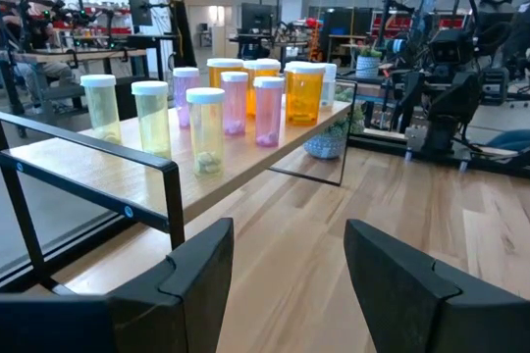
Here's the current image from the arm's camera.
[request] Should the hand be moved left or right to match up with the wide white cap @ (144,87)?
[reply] Easy: left.
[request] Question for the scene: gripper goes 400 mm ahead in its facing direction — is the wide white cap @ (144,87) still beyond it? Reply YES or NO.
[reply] NO
